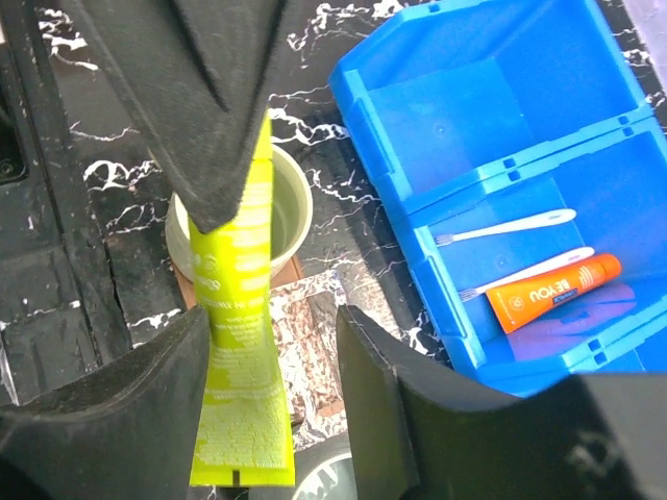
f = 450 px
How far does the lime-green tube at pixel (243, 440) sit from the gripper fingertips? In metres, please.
0.054 metres
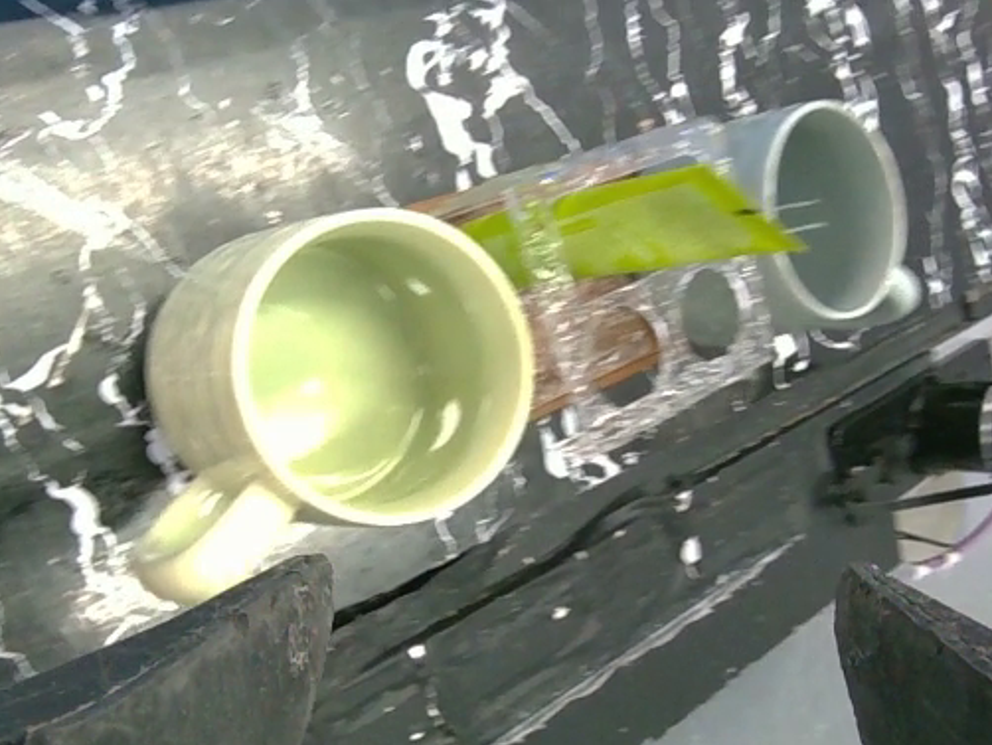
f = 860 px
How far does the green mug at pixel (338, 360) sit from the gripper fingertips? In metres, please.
0.194 metres
